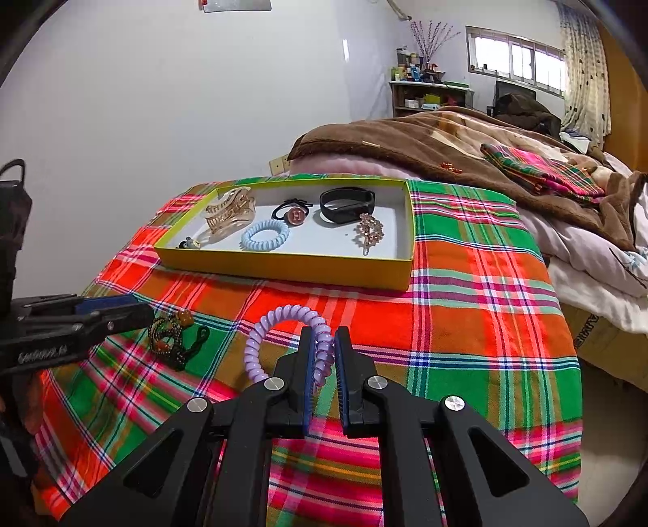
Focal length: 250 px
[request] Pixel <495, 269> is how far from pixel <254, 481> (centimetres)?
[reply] I'd say 24.3 centimetres.
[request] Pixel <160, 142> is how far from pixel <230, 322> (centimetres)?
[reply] I'd say 93.4 centimetres.
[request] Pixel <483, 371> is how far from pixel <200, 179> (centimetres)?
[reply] I'd say 112.4 centimetres.
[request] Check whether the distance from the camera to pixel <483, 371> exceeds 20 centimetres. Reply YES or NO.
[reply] NO.
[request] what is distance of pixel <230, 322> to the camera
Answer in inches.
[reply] Its depth is about 7.5 inches.
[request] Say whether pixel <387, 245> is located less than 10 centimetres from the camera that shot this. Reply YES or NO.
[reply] NO.
